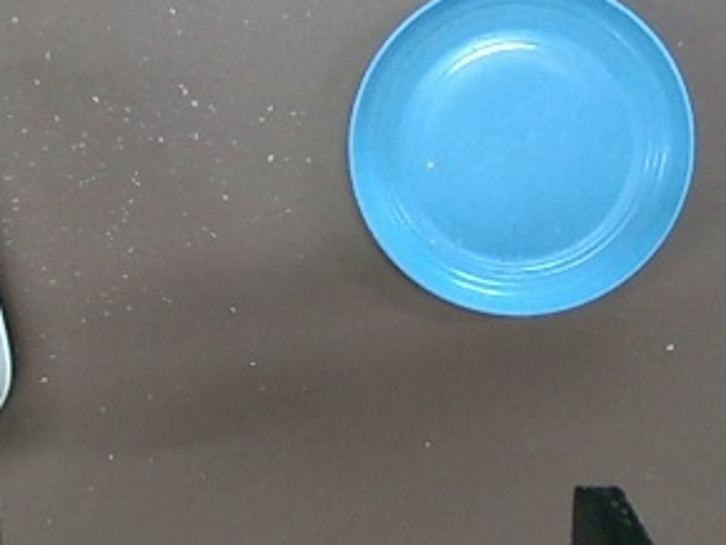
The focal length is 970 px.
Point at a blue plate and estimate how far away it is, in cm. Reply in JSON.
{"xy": [524, 116], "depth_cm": 57.2}
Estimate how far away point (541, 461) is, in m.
0.600
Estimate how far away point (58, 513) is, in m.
0.609
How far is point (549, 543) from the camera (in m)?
0.605
